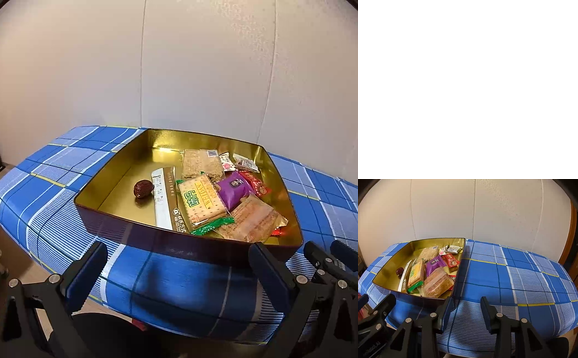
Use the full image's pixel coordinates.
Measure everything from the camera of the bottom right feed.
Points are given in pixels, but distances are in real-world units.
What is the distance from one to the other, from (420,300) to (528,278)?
0.33 meters

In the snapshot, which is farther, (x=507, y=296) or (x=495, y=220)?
(x=495, y=220)

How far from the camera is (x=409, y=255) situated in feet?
1.09

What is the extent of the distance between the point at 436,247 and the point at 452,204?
0.28 m

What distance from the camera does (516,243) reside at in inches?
18.30

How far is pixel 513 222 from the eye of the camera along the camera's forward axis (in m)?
0.39

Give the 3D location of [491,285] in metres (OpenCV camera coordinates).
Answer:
(0.063, 0.045, 0.219)

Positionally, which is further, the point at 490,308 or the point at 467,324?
the point at 467,324

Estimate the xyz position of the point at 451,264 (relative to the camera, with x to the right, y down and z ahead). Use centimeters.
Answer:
(-4.6, -1.3, 24.3)

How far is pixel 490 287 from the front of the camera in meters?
0.22

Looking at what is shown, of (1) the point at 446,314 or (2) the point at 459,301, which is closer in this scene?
(1) the point at 446,314

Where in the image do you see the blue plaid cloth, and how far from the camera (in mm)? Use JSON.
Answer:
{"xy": [509, 275], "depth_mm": 253}

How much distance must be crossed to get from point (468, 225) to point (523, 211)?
0.34 m

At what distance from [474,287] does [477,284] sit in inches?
0.45

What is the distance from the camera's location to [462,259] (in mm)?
305

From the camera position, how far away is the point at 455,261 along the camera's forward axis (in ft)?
0.82

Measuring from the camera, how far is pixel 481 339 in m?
0.12

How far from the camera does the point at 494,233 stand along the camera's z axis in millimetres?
454
